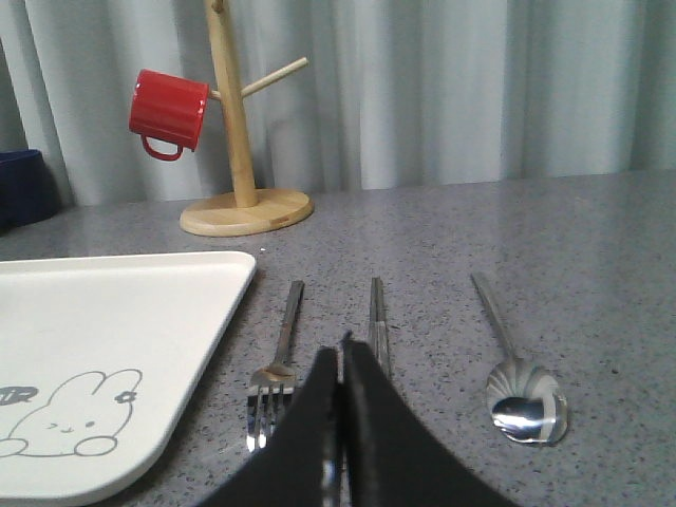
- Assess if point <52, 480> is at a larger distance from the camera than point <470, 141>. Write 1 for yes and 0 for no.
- 0
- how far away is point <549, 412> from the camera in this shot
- approximately 9.8 inches
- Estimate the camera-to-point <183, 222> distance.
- approximately 22.2 inches
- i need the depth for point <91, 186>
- approximately 27.5 inches
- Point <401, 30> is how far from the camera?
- approximately 24.0 inches
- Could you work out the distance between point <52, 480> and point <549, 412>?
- approximately 9.1 inches
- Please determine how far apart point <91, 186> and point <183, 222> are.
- approximately 8.5 inches
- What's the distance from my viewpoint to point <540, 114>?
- approximately 25.6 inches
